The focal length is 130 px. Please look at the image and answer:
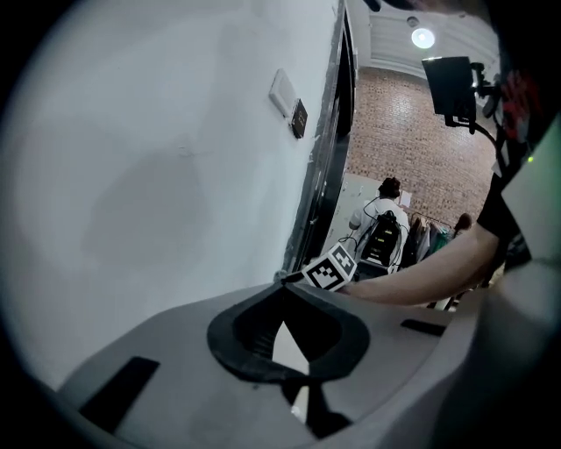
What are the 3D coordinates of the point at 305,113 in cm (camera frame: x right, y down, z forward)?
(7.6, -34.7, 34.4)

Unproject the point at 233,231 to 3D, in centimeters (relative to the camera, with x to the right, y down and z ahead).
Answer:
(-9.3, 1.7, 24.8)

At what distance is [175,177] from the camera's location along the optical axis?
0.128m

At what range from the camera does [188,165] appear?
13.8 cm

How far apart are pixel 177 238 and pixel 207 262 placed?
75 mm

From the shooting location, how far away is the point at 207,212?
0.184 metres

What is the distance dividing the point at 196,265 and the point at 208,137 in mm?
191

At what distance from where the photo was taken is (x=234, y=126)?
176 millimetres

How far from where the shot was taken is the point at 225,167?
19.0 centimetres

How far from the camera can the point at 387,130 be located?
210.8 cm

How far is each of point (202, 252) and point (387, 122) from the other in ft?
12.886

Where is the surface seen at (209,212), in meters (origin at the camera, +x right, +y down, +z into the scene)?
(-0.111, -0.016, 0.187)

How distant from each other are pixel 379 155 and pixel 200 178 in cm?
333.8

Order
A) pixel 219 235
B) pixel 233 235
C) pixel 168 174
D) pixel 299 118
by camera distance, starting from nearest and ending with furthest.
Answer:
pixel 168 174, pixel 219 235, pixel 233 235, pixel 299 118

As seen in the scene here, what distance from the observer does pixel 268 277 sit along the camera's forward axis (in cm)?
46.3

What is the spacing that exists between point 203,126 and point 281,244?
423 mm

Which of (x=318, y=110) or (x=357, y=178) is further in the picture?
(x=357, y=178)

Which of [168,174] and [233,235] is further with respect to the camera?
[233,235]

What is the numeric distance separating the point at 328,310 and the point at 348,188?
2962 mm

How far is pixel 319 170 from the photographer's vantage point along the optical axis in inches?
20.02

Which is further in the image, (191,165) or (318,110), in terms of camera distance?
(318,110)

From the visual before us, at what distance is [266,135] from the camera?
24.8 centimetres

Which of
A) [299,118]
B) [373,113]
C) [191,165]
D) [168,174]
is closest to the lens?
[168,174]
